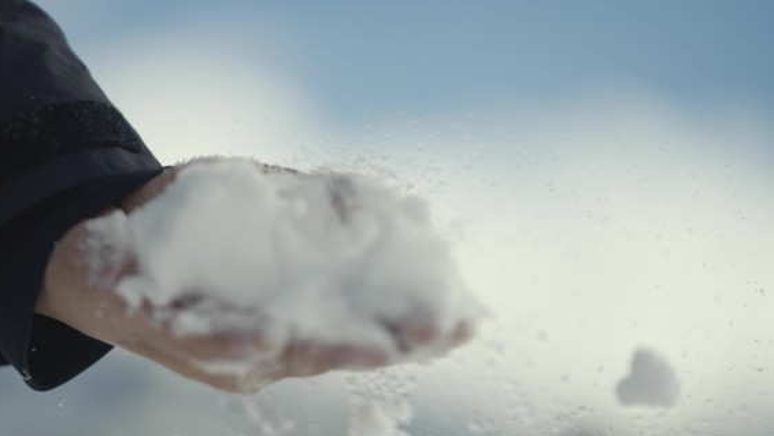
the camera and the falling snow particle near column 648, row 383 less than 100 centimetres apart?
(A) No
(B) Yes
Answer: (B)
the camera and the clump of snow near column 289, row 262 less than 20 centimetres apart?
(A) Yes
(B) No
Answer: (B)
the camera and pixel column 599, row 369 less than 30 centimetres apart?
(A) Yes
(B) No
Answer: (B)
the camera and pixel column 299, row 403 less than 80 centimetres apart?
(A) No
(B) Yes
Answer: (B)
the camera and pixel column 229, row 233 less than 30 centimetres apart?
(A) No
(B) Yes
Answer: (A)
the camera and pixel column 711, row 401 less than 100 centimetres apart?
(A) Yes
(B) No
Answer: (A)
